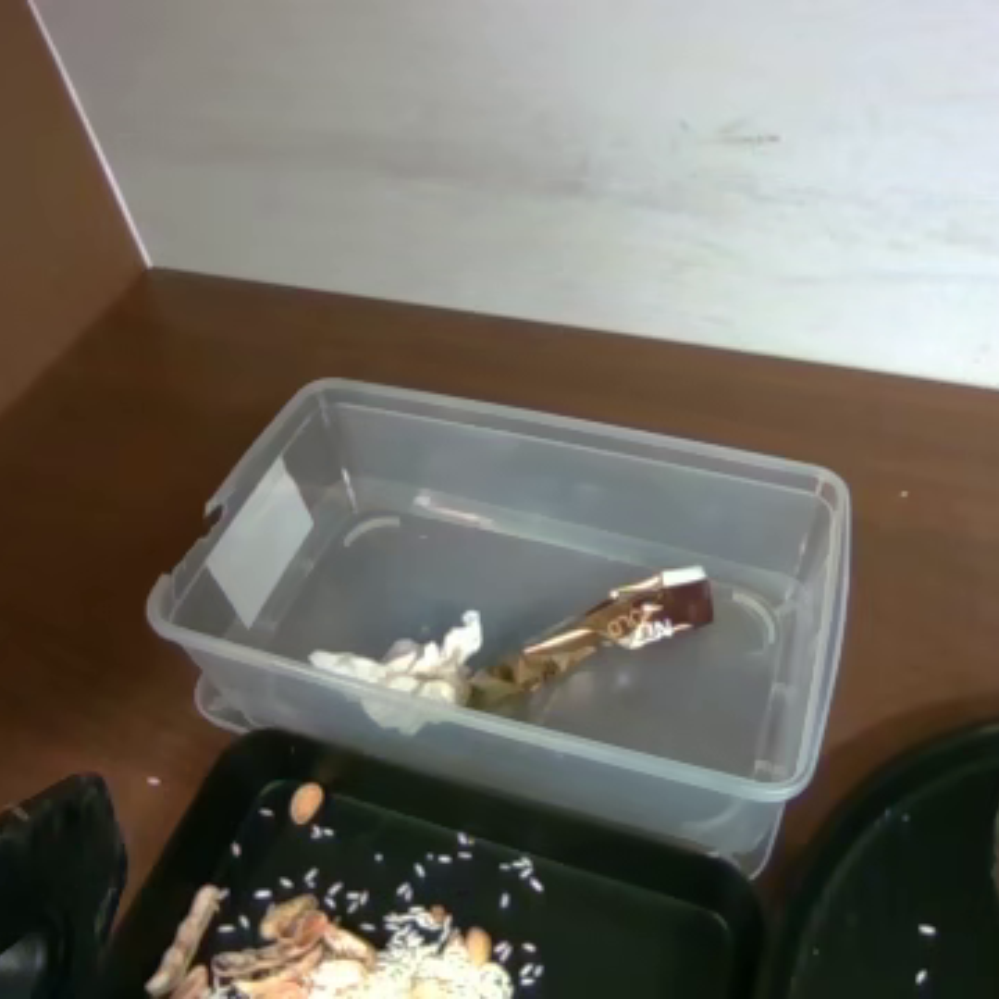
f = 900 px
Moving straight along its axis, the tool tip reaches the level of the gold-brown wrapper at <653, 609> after 35.2 centimeters.
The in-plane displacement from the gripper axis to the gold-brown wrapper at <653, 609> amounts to 4.9 centimeters right and 20.1 centimeters down.
